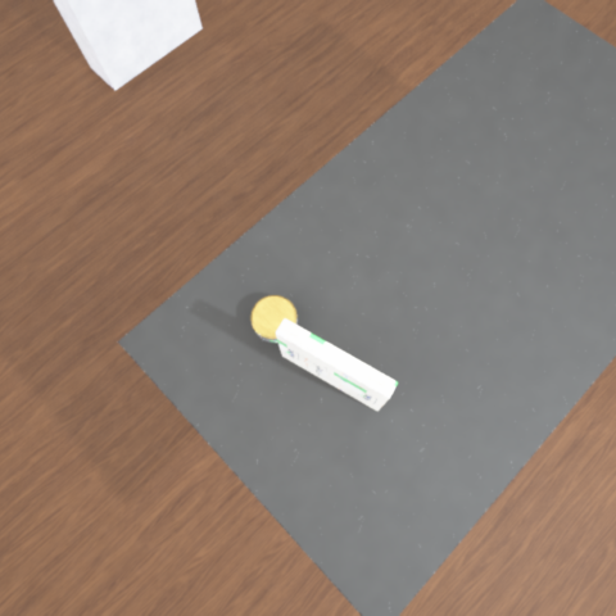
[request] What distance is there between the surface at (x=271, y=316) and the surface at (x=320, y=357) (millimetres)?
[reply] approximately 187mm
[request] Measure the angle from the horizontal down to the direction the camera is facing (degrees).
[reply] approximately 71 deg
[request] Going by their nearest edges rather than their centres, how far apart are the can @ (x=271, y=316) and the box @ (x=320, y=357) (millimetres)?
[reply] approximately 10mm
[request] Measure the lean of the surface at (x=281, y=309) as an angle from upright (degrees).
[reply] approximately 90 deg
